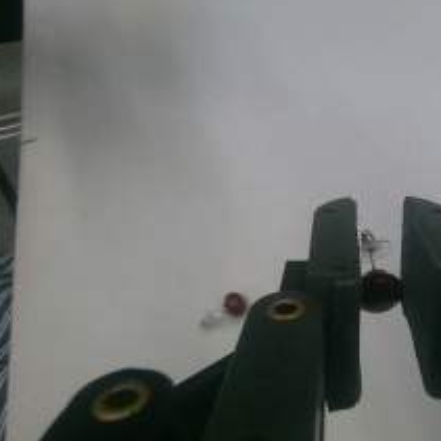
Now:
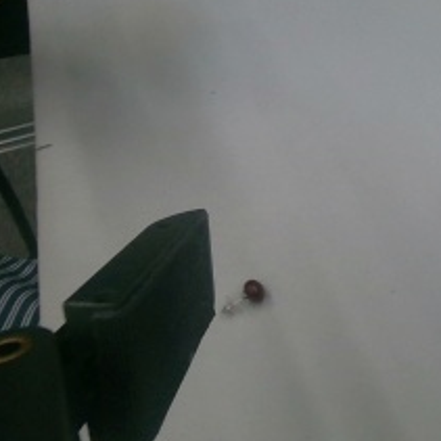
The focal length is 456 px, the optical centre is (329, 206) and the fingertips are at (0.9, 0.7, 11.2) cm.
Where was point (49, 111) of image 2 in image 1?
[36, 104]
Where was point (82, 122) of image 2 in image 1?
[69, 116]
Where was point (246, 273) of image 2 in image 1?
[228, 285]
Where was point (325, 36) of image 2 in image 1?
[326, 34]
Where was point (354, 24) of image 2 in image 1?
[357, 21]
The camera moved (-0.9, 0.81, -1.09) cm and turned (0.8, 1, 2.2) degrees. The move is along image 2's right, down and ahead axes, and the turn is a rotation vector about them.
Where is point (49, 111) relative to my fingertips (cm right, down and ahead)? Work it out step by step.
Match in image 1: (36, 104)
Lens distortion: small
Corrected for the turn = (36, 104) rotated by (-0.8, -1, -2.2) degrees = (22, 121)
Shift in x = 22 − 49 = -27 px
Pixels from centre = 22 − 329 = -307 px
Depth = (focal length × move right − pixels from centre × move ahead) / shift = (456 × (-0.9) − (-307) × (-1.09)) / (-27) = (-410.4 − 334.63) / (-27) = -745.03 / (-27) = 27.6 cm
Right of the camera ≈ -17.1 cm
Down from the camera ≈ -5.8 cm
From the fingertips = (right, down, depth) − fingertips = (-17.1, -5.8, 27.6) − (0.9, 0.7, 11.2) = (-18.0, -6.5, 16.4) cm
Between the fingers? no
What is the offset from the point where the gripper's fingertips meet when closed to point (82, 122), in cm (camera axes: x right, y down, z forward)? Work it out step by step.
Match in image 1: (69, 116)
Lens distortion: small
Corrected for the turn = (69, 116) rotated by (-0.8, -1, -2.2) degrees = (56, 132)
Shift in x = 56 − 82 = -26 px
Pixels from centre = 56 − 329 = -273 px
Depth = (focal length × move right − pixels from centre × move ahead) / shift = (456 × (-0.9) − (-273) × (-1.09)) / (-26) = (-410.4 − 297.57) / (-26) = -707.97 / (-26) = 27.2 cm
Right of the camera ≈ -14.9 cm
Down from the camera ≈ -5.1 cm
From the fingertips = (right, down, depth) − fingertips = (-14.9, -5.1, 27.2) − (0.9, 0.7, 11.2) = (-15.8, -5.8, 16.0) cm
Between the fingers? no
